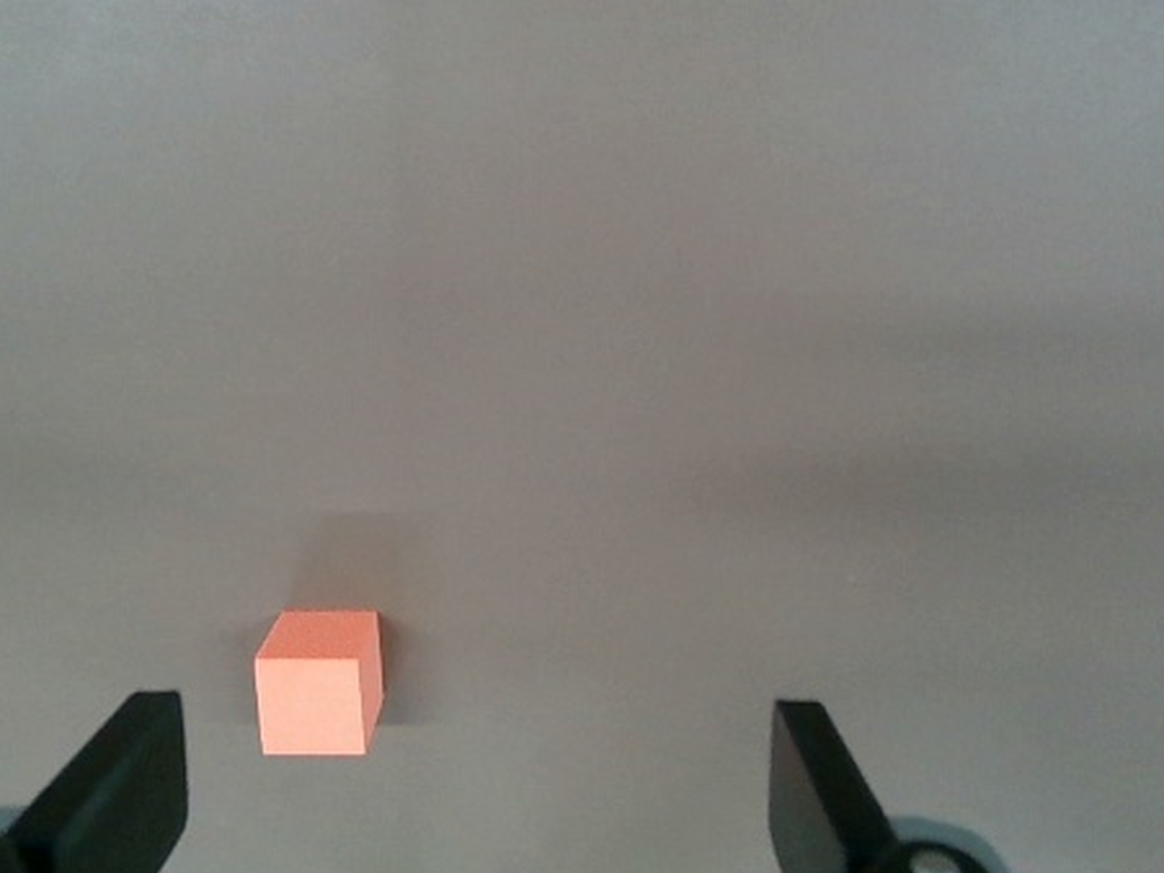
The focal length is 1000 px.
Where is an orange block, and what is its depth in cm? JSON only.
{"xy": [321, 688], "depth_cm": 56.9}
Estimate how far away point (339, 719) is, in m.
0.573
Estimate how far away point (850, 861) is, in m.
0.114
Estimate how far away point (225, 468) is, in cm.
59.6
